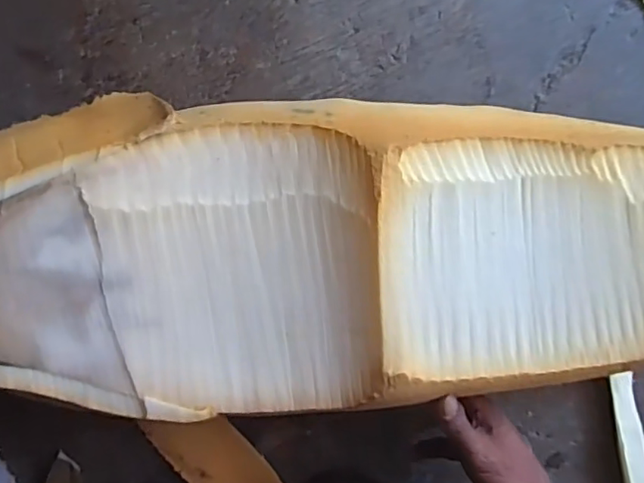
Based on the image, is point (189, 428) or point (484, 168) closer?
point (484, 168)

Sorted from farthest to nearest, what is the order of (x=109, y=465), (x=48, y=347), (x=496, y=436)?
(x=109, y=465) > (x=496, y=436) > (x=48, y=347)

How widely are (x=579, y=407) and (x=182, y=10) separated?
0.56 meters

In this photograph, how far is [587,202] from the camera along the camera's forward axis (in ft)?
1.47

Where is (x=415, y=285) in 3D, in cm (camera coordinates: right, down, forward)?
(6.9, 3.3, 43.9)

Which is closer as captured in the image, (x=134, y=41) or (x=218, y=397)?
(x=218, y=397)

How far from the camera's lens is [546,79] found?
56.8 cm

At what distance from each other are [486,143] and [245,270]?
209 mm

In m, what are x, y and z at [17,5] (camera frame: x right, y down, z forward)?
(-0.285, -0.220, 0.503)

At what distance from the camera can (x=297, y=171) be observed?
44.1 cm

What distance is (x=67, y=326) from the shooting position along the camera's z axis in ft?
1.40

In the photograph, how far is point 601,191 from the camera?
44.6cm

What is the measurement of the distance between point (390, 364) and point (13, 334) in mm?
286

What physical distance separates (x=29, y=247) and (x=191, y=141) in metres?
0.15

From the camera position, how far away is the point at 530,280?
0.46 metres

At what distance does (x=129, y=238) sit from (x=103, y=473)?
278 millimetres

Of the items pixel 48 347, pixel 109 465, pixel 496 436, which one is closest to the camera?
pixel 48 347

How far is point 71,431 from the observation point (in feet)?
1.81

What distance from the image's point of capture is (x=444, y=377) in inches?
17.61

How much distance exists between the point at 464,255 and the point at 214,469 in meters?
0.33

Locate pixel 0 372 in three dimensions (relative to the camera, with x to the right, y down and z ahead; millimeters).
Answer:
(-245, 100, 413)

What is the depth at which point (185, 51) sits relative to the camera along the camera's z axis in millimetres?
528
